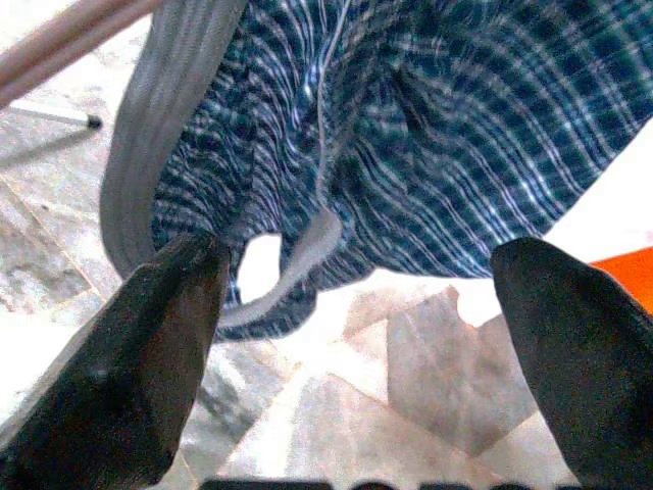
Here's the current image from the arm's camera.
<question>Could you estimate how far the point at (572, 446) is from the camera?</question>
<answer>The camera is 0.070 meters from the point at (572, 446).</answer>
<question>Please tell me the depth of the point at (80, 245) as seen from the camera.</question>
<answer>The camera is 0.759 meters from the point at (80, 245).</answer>
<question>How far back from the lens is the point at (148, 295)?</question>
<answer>Roughly 0.067 meters from the viewpoint.</answer>
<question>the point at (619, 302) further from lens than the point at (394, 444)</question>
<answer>No</answer>
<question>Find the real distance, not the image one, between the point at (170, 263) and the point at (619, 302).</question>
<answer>About 0.077 meters, straight-line.</answer>
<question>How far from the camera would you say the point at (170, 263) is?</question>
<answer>Close to 0.076 meters.</answer>
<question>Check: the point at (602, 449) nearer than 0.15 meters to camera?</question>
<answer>Yes</answer>
